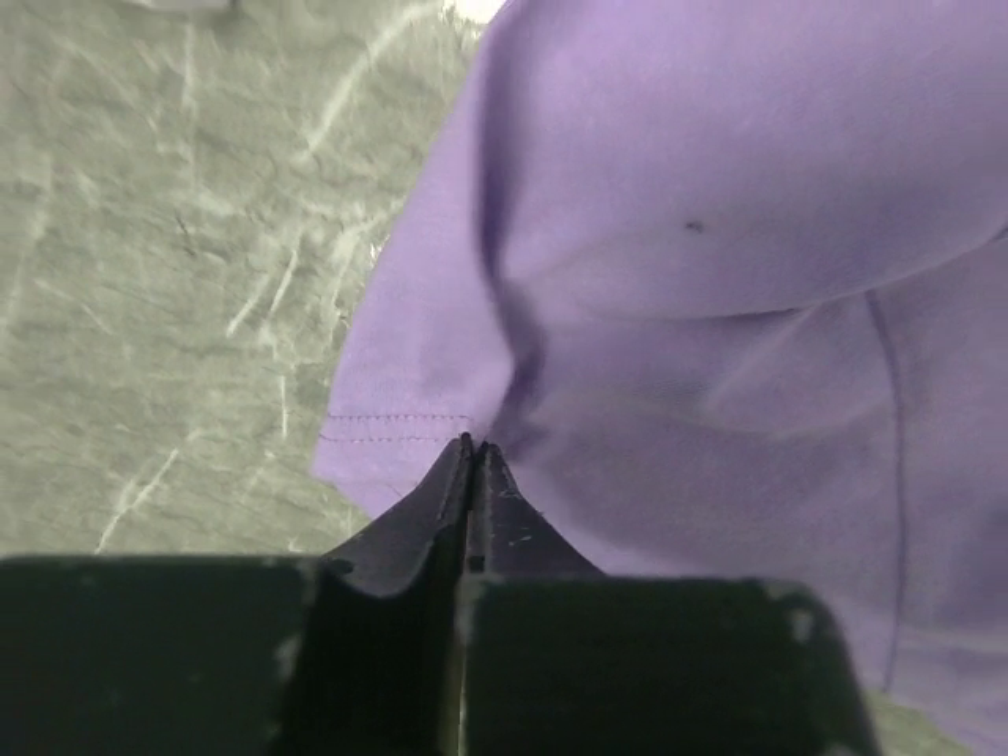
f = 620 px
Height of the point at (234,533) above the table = 0.0cm
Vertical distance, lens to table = 14.4cm
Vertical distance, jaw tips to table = 1.7cm
